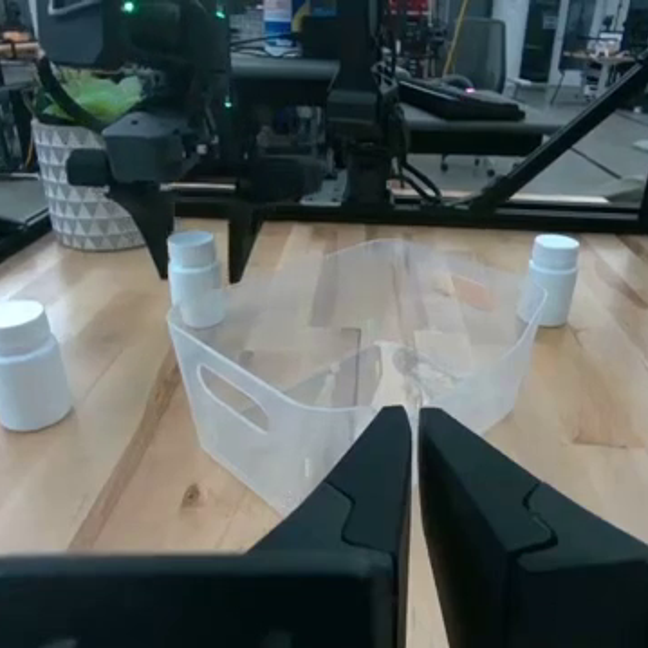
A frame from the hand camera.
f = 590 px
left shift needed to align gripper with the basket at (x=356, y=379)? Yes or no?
yes
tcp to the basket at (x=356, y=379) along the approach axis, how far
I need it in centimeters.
27 cm
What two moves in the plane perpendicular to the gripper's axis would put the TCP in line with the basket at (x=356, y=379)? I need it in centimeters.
left 1 cm / down 11 cm
